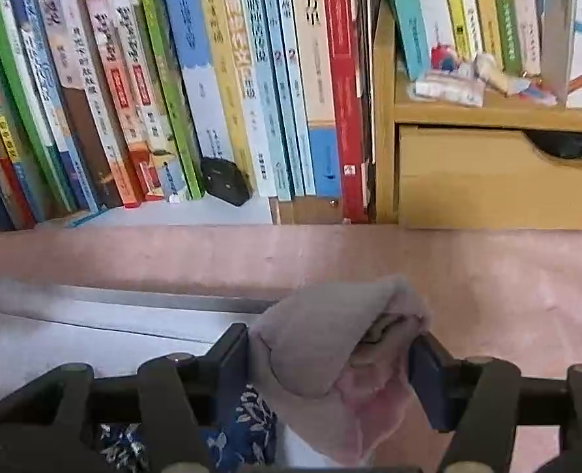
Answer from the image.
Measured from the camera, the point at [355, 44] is 0.26m away.
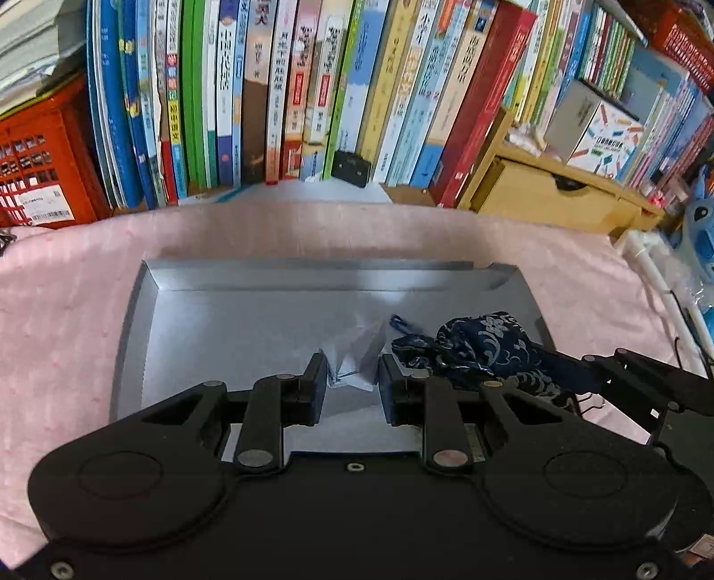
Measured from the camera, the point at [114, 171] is 0.23m away.
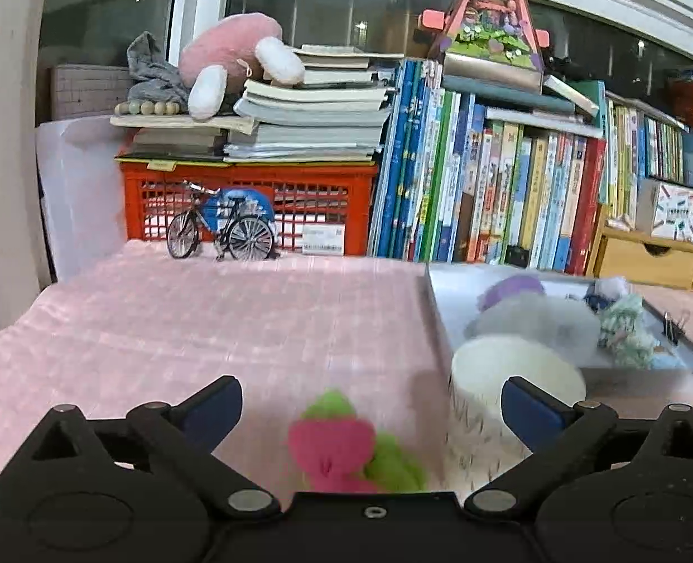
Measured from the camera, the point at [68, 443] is 0.07m away.
